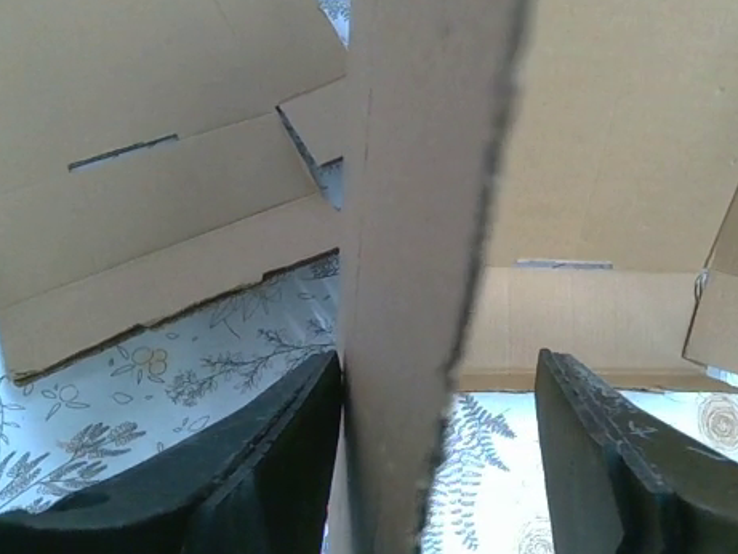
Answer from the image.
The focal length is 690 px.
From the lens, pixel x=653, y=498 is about 6.8 cm away.
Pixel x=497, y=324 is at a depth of 39.7 cm.
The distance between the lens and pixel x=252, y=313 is 37.9 cm.
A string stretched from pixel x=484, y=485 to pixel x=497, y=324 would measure 9.2 cm.
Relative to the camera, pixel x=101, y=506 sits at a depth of 6.9 cm.
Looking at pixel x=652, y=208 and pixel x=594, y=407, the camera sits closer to pixel x=594, y=407.
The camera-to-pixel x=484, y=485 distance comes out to 36.3 cm.
